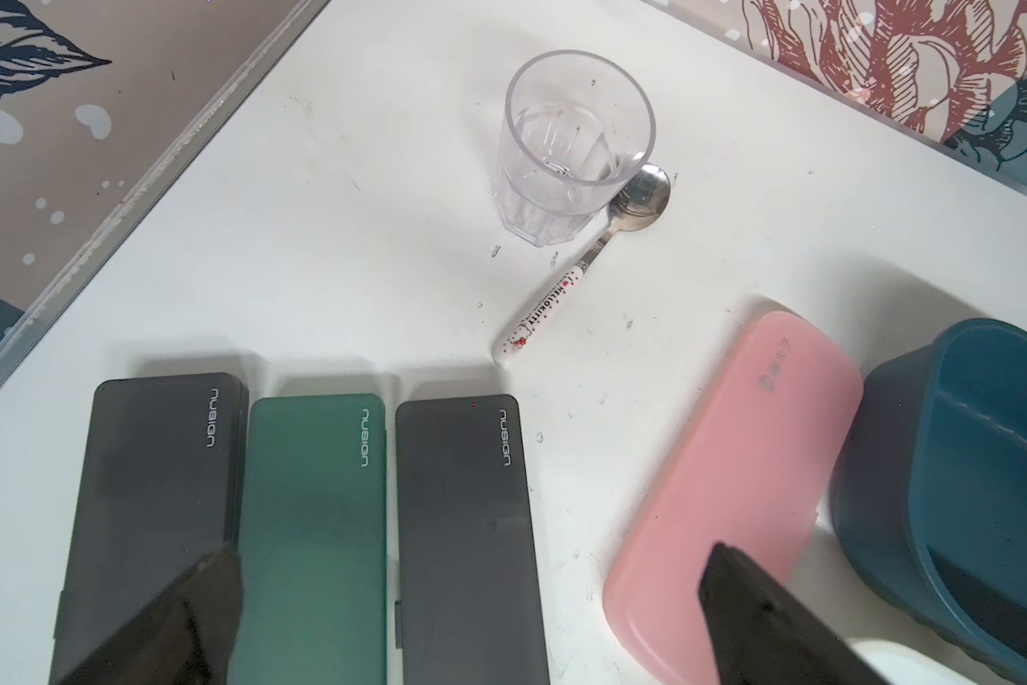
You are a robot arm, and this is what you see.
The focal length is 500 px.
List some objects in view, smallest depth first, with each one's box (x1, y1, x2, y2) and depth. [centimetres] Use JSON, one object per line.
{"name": "black rectangular case", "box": [50, 373, 248, 683], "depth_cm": 24.0}
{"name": "metal spoon", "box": [493, 164, 671, 365], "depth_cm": 34.0}

